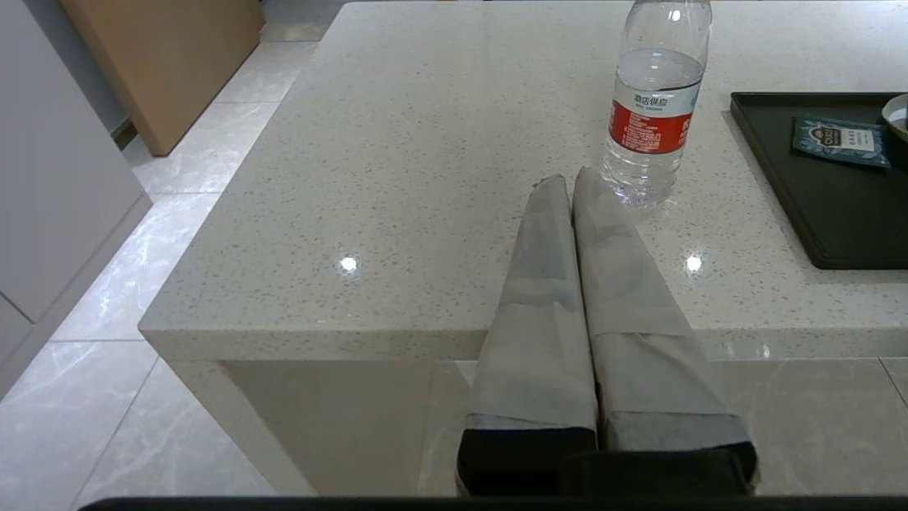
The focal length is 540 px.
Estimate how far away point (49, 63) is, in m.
1.313
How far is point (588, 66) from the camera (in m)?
0.639
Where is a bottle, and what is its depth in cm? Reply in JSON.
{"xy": [661, 67], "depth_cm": 37.6}
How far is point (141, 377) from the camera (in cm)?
125.0
